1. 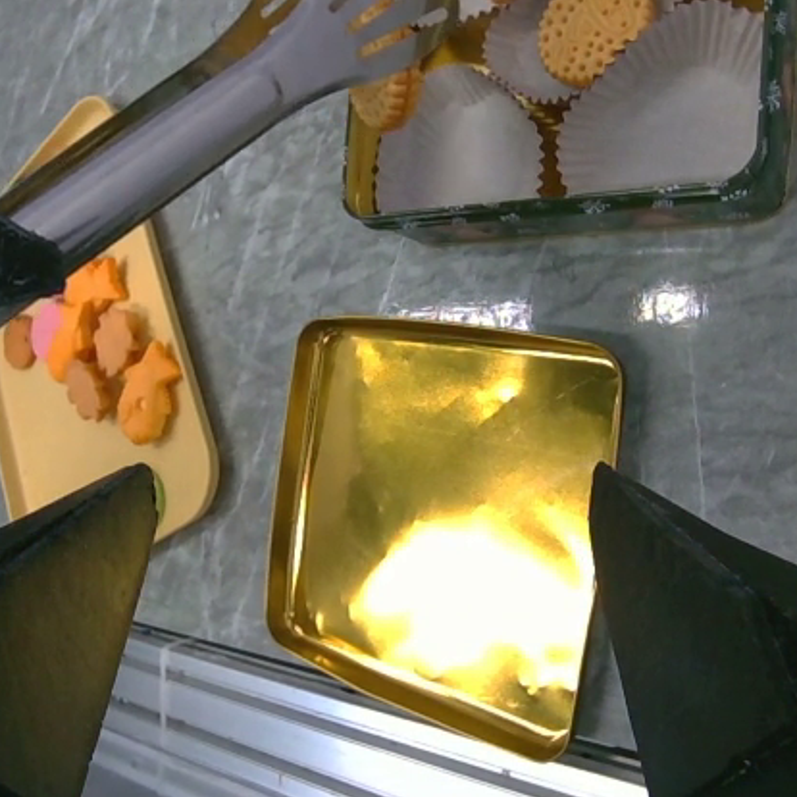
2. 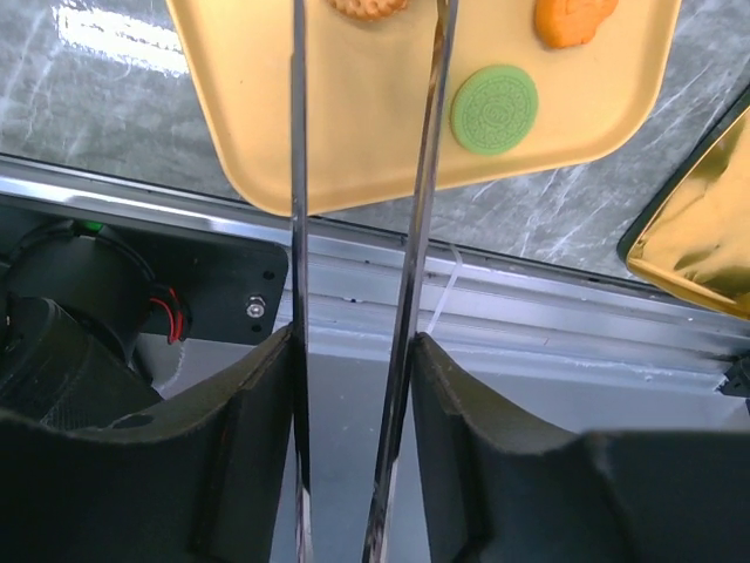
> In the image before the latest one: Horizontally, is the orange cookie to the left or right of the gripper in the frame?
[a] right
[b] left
[a]
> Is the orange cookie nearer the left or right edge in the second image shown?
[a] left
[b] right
[b]
